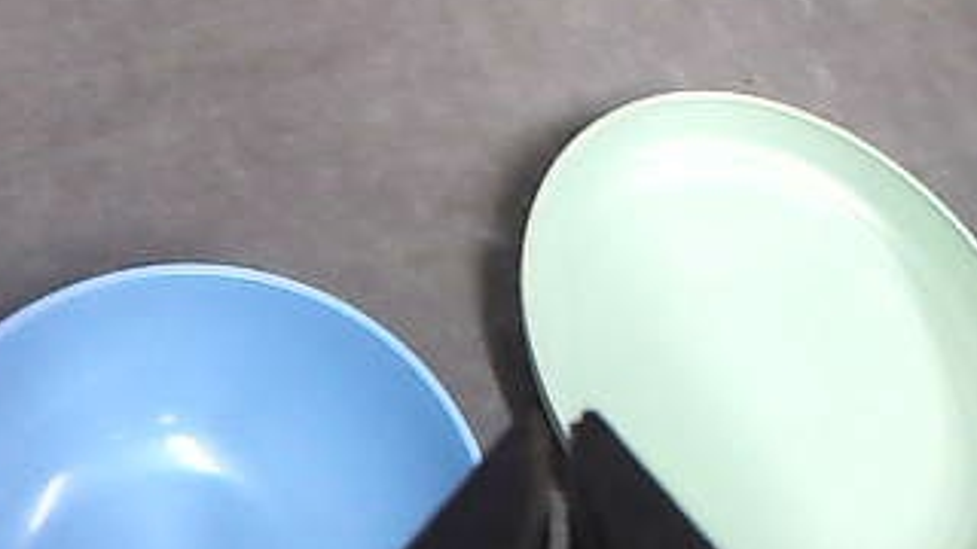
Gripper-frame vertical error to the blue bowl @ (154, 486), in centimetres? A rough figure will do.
Move 14 centimetres down.
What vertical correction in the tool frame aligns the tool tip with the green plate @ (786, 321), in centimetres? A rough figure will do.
It's 16 centimetres down.
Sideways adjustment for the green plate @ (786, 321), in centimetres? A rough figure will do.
Maybe 8 centimetres to the right.
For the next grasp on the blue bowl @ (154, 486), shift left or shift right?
For the blue bowl @ (154, 486), it's left.
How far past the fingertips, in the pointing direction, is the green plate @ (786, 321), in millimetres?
317 millimetres in the pointing direction.
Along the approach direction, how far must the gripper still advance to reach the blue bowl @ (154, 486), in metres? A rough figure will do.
Still 0.19 metres.
